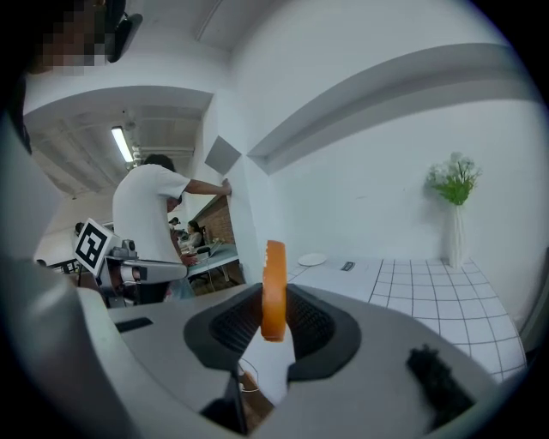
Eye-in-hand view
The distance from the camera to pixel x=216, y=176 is 1.534 m.
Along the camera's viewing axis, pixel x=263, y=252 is 0.844 m out.
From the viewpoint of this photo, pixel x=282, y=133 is 0.654 m away.
